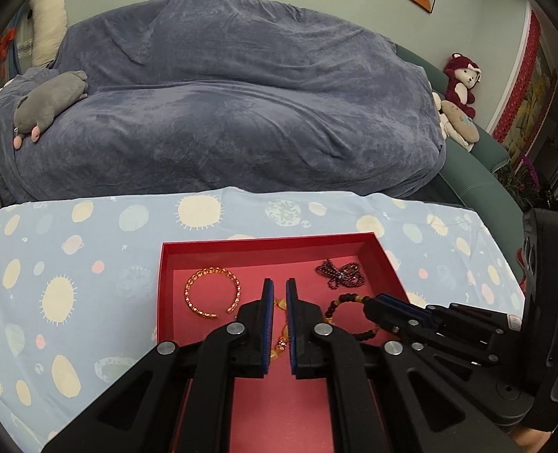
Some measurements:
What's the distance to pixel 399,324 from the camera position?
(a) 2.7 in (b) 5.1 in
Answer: b
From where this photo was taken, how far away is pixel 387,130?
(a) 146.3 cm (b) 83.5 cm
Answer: b
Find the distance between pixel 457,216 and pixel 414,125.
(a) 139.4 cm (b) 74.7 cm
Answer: b
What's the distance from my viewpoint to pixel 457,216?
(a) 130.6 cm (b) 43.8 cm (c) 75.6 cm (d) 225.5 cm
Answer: b
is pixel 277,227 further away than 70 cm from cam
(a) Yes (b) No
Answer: b
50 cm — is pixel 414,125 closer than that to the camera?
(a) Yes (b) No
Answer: b
